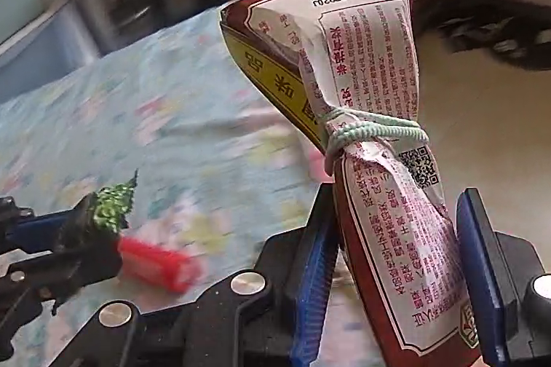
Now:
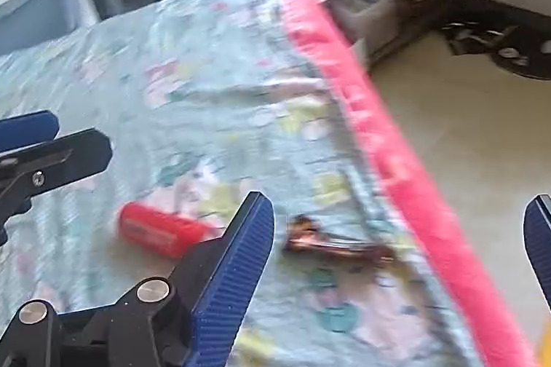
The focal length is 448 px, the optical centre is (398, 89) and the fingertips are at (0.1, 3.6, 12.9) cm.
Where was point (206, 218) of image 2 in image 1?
[187, 247]
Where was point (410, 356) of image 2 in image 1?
out of view
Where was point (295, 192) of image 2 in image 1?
[260, 220]
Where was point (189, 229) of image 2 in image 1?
[170, 259]
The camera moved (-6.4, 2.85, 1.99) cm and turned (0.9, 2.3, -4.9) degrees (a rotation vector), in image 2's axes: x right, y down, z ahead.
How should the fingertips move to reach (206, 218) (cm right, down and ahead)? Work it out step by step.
In image 1: (187, 247)
Lens distortion: too large to triangulate
Depth ≈ 33.4 cm
Right of the camera ≈ -15.9 cm
Down from the camera ≈ 10.6 cm
Offset = (right, down, depth) − fingertips = (-15.9, 10.6, 33.4) − (0.1, 3.6, 12.9) = (-16.0, 7.0, 20.5) cm
Would closing now pinch that exact spot? no
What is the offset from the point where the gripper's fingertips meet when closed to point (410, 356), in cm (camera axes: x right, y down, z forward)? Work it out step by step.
In image 1: out of view, so can't triangulate
Depth ≈ 23.3 cm
Right of the camera ≈ 0.7 cm
Down from the camera ≈ 15.9 cm
Offset = (right, down, depth) − fingertips = (0.7, 15.9, 23.3) − (0.1, 3.6, 12.9) = (0.6, 12.3, 10.4) cm
Would closing now pinch that exact spot? no
